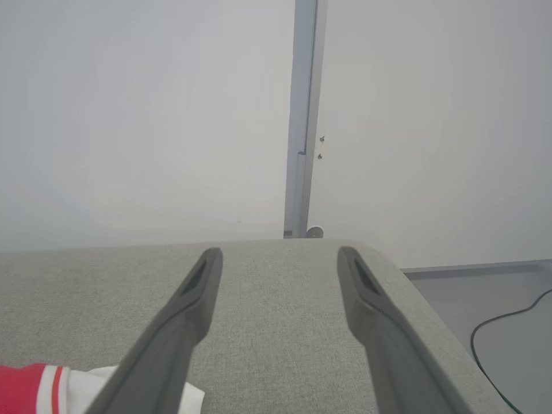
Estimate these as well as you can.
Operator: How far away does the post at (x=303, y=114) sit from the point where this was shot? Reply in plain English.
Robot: 56.4cm.
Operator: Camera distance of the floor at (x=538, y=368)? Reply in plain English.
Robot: 61.5cm.
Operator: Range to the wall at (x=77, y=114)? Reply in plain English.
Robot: I'd estimate 45.8cm.
